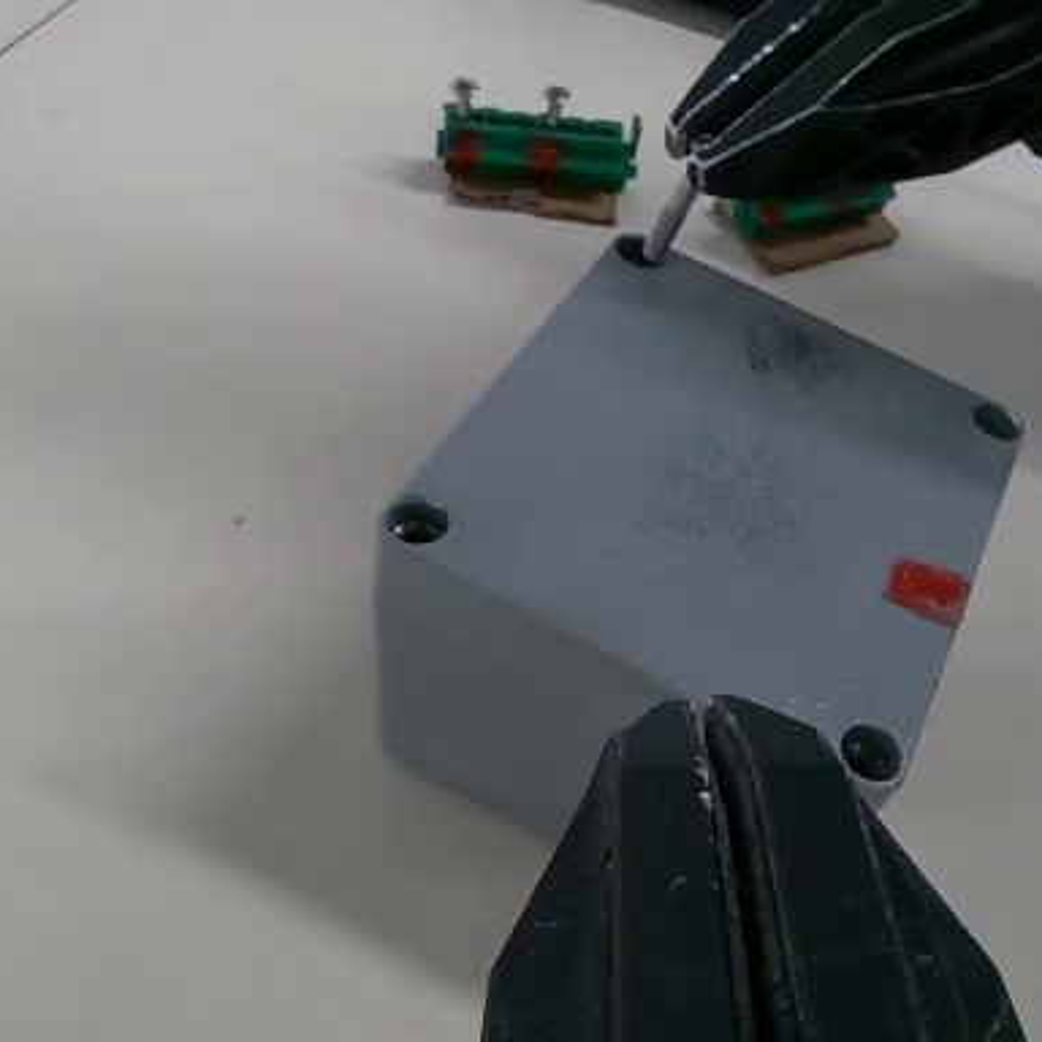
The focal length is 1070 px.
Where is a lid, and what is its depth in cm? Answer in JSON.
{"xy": [736, 465], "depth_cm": 15.1}
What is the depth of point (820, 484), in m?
0.15
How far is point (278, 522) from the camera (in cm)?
19.8
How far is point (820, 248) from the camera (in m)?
0.27
